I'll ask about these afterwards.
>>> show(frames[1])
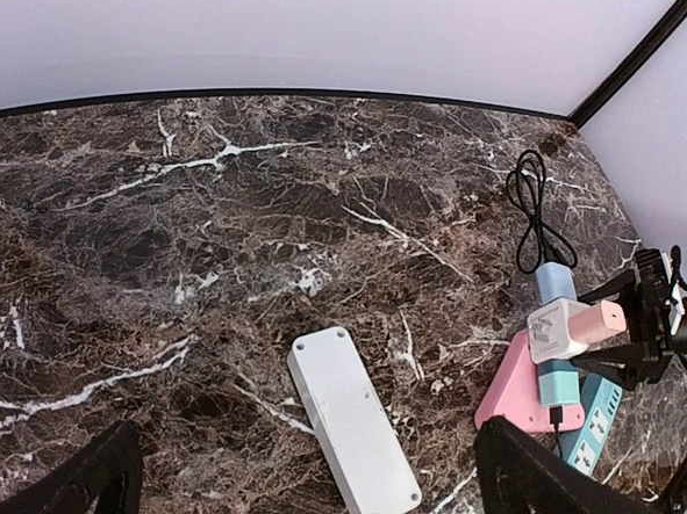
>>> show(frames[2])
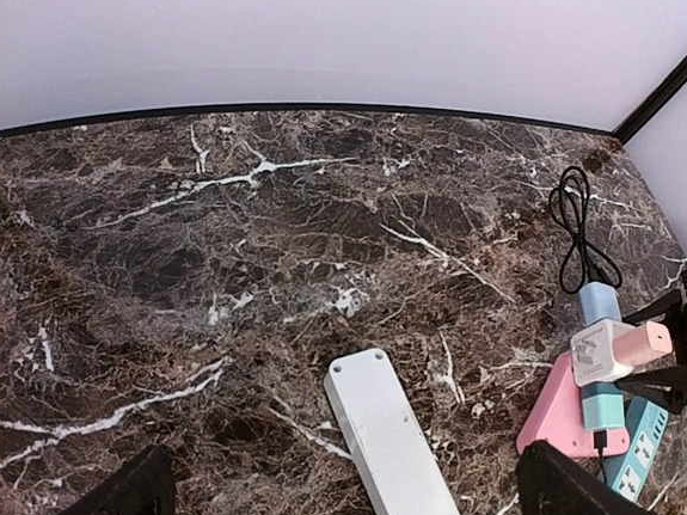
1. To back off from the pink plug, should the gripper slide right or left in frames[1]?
Left
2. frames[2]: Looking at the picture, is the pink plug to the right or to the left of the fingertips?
Right
